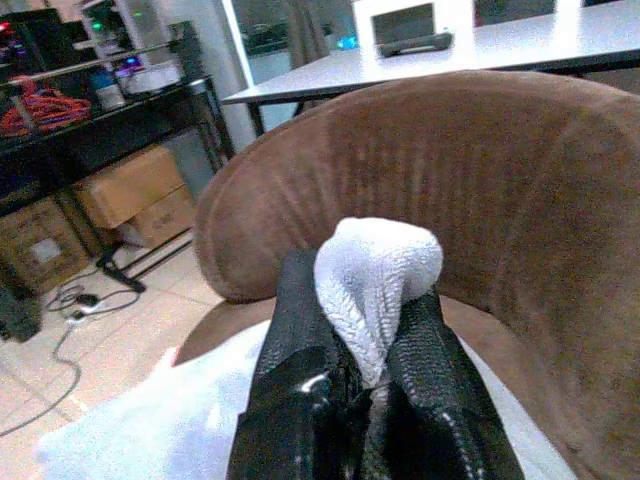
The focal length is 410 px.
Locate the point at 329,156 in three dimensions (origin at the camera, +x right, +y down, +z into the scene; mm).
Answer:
(20, -159, 815)

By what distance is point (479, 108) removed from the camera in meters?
0.645

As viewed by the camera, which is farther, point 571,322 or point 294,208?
point 294,208

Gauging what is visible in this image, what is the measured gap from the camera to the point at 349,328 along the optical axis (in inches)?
2.49

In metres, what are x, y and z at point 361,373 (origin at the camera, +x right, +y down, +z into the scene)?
(0.006, 0.021, 0.061)

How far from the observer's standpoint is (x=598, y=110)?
1.717 ft

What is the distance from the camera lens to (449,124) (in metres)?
0.676

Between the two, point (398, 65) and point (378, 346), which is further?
point (398, 65)

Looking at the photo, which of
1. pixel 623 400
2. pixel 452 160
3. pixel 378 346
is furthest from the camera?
pixel 452 160

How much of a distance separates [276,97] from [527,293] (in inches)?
30.80

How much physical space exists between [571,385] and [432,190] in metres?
0.354

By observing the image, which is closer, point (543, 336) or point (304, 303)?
point (304, 303)

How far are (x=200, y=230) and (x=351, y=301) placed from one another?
0.798 metres

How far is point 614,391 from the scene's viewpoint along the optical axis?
0.396 m

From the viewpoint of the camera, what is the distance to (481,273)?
0.665m

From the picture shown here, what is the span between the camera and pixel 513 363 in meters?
0.592

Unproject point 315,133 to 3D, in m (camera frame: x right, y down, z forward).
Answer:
(-0.008, -0.209, 0.830)

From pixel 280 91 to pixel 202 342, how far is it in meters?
0.659

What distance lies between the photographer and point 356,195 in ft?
2.608

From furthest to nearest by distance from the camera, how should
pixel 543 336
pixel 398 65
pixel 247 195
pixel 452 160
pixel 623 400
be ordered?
pixel 398 65 → pixel 247 195 → pixel 452 160 → pixel 543 336 → pixel 623 400

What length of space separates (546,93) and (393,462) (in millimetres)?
658

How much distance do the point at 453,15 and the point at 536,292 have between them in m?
1.138

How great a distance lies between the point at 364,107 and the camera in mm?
793
